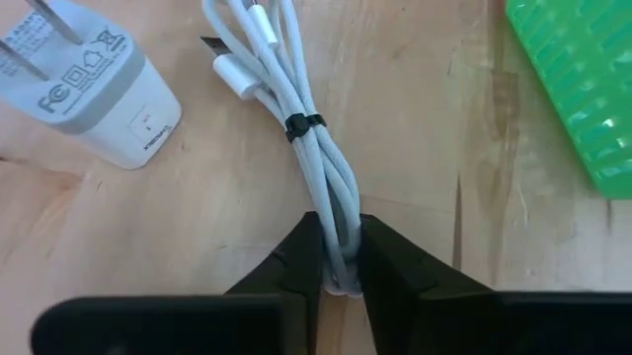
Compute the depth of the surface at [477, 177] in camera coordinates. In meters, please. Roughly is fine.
0.11m
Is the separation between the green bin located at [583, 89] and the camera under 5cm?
no
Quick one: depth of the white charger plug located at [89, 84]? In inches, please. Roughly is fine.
3in
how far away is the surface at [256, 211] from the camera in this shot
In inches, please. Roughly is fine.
4in
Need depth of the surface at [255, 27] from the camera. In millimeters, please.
104mm
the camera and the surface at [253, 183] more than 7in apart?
no
